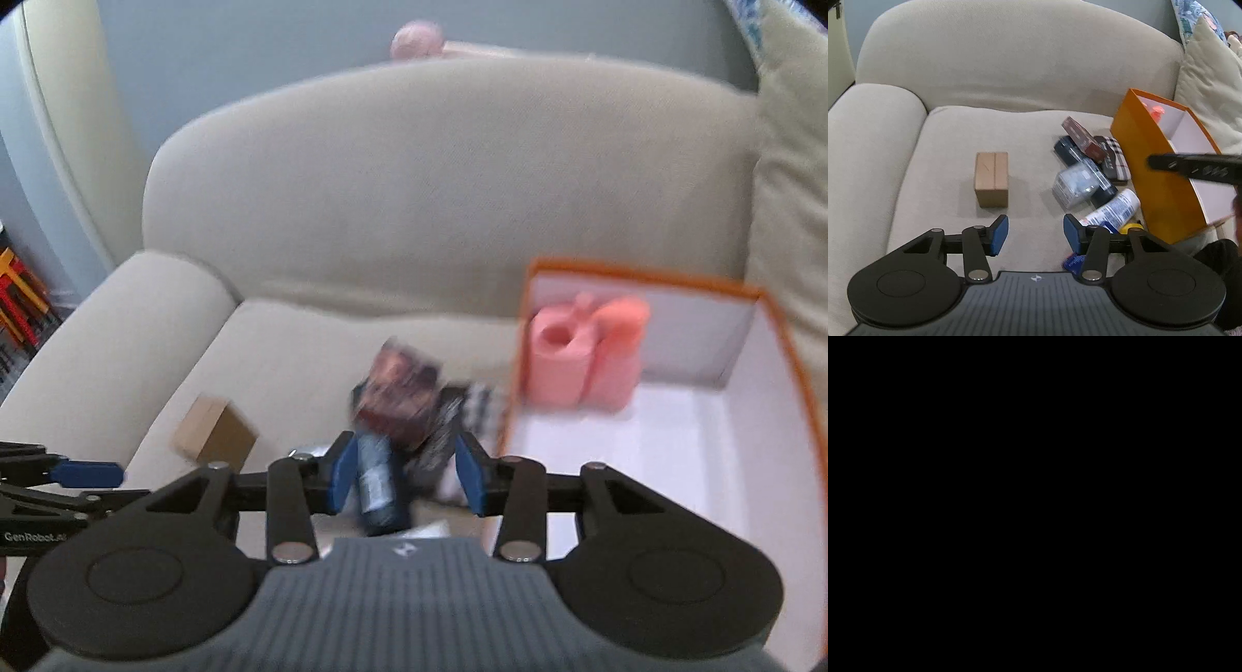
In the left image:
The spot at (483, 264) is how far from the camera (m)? 0.392 metres
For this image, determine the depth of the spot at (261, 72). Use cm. 54.8 centimetres
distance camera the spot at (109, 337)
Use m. 0.434 metres
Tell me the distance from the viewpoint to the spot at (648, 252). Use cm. 32.6 centimetres
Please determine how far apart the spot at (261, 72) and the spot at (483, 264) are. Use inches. 23.4 inches
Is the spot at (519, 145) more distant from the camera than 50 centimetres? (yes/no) no
